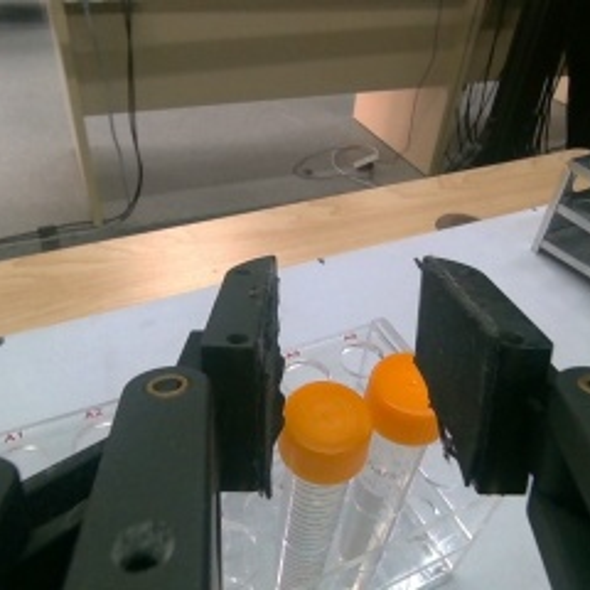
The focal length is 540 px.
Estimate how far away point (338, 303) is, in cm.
33.1
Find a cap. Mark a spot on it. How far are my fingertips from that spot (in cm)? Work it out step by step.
Where the fingertips would meet: pixel (341, 304), depth: about 11.2 cm
Cap: pixel (325, 436), depth: about 11.3 cm
Ahead = object depth - fingertip depth = 11.3 - 11.2 = 0.1 cm
Right of the fingertips: about -0.3 cm
Down from the fingertips: about 2.8 cm
Straight-line distance = sqrt(ahead^2 + right^2 + down^2) = sqrt(0.1^2 + (-0.3)^2 + 2.8^2) = 2.8 cm
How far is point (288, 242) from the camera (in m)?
0.41
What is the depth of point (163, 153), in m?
1.95
